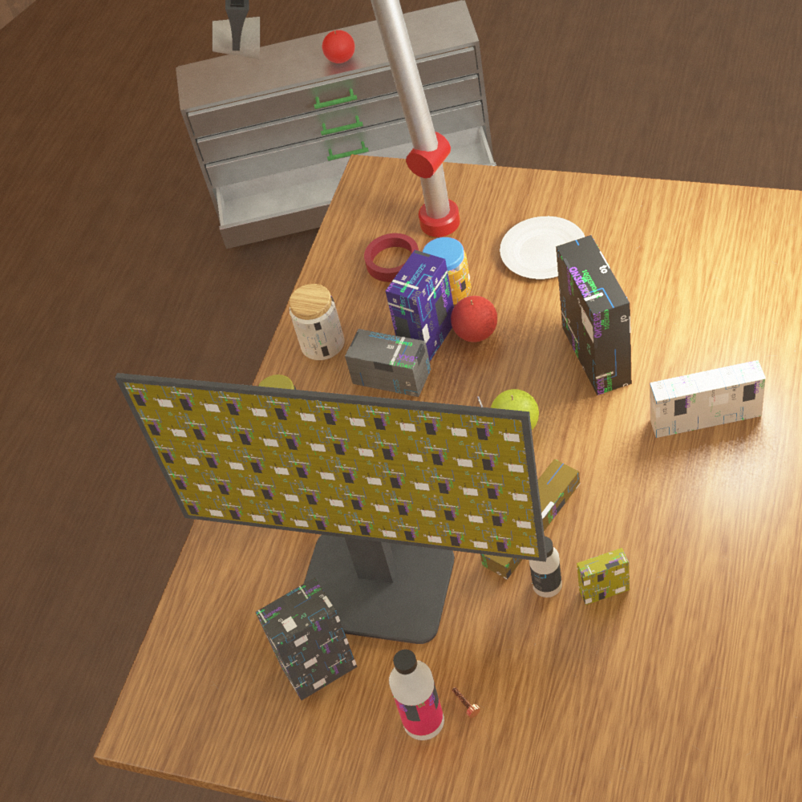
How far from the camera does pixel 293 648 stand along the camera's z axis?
1.843 metres

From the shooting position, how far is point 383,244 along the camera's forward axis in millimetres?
2474

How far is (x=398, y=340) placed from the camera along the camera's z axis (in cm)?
224.3

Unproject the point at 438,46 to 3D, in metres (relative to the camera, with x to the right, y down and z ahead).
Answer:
(0.087, -0.824, 3.148)

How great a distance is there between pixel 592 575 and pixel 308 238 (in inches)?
67.43

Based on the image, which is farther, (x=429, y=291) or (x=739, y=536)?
(x=429, y=291)

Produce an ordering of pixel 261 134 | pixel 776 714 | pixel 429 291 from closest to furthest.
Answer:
pixel 776 714
pixel 429 291
pixel 261 134

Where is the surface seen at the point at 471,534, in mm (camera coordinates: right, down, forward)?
(96, 183, 1850)

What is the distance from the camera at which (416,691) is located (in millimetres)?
1778

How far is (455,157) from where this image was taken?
133.06 inches

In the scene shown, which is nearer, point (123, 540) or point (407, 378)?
point (407, 378)

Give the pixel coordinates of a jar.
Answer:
(316, 322)

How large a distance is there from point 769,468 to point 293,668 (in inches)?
30.95

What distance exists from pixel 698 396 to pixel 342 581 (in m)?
0.614

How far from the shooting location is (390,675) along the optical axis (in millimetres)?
1799

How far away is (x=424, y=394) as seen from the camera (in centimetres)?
226.1

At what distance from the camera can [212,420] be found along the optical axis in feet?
5.806

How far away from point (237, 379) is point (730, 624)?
1.544 metres
